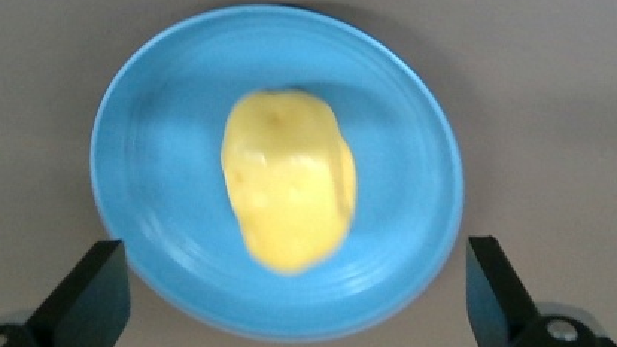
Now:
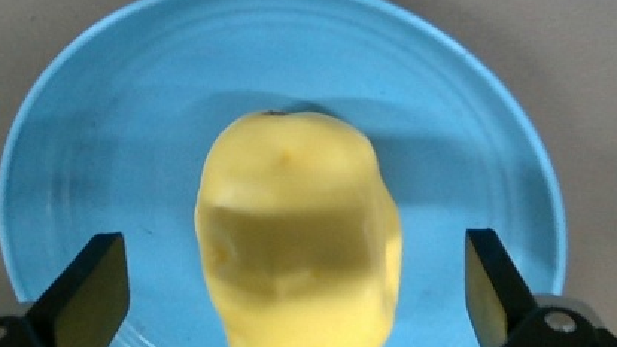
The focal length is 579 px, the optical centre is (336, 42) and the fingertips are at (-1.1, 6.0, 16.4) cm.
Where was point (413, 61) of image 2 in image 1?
[362, 56]
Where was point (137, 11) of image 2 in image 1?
[180, 29]
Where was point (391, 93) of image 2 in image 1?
[347, 75]
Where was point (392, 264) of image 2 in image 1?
[348, 187]
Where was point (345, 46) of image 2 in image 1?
[317, 47]
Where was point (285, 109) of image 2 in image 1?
[278, 88]
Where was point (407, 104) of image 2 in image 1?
[358, 83]
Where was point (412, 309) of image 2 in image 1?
[365, 225]
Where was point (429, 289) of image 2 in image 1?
[376, 211]
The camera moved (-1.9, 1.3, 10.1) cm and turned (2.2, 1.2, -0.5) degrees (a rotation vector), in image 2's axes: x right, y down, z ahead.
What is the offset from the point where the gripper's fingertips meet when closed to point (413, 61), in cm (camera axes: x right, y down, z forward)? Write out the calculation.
Same point in image 1: (362, 56)
Lens distortion: small
With the camera's turn undone = (362, 56) rotated by (-2.2, -1.2, 0.5) degrees = (350, 78)
Disparity in x = 350 - 413 = -63 px
Pixels from centre = 350 - 336 = 14 px
Depth = (focal length × move right - pixels from centre × move ahead) / disparity = (579 × (-1.9) - 14 × 10.1) / (-63) = (-1100.1 - 141.4) / (-63) = -1241.5 / (-63) = 19.7 cm
Right of the camera = (x - centre x) × depth / focal length = (413 - 336) × 19.7 / 579 = 2.6 cm
Down from the camera = (y - centre y) × depth / focal length = (61 - 42) × 19.7 / 579 = 0.6 cm
Offset = (right, down, depth) - fingertips = (2.6, 0.6, 19.7) - (-1.1, 6.0, 16.4) = (3.7, -5.4, 3.3) cm
Between the fingers? no
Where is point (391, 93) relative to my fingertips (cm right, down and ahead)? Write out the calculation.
Same point in image 1: (347, 75)
Lens distortion: small
With the camera's turn undone = (347, 75) rotated by (-2.2, -1.2, 0.5) degrees = (334, 97)
Disparity in x = 334 - 391 = -57 px
Pixels from centre = 334 - 336 = -2 px
Depth = (focal length × move right - pixels from centre × move ahead) / disparity = (579 × (-1.9) - (-2) × 10.1) / (-57) = (-1100.1 - (-20.2)) / (-57) = -1079.9 / (-57) = 18.9 cm
Right of the camera = (x - centre x) × depth / focal length = (391 - 336) × 18.9 / 579 = 1.8 cm
Down from the camera = (y - centre y) × depth / focal length = (93 - 42) × 18.9 / 579 = 1.7 cm
Offset = (right, down, depth) - fingertips = (1.8, 1.7, 18.9) - (-1.1, 6.0, 16.4) = (2.9, -4.3, 2.5) cm
Between the fingers? no
